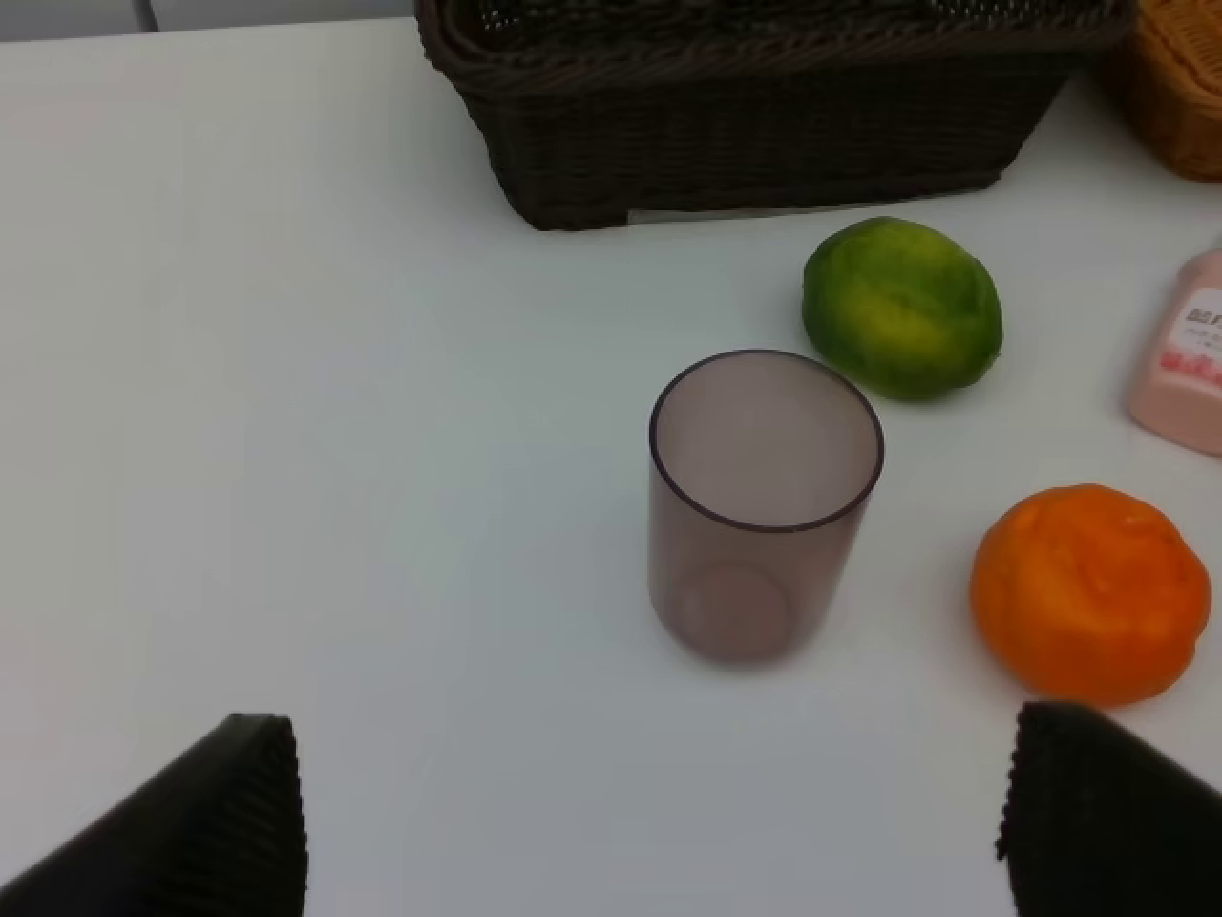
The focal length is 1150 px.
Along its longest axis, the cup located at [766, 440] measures 10.1 centimetres.
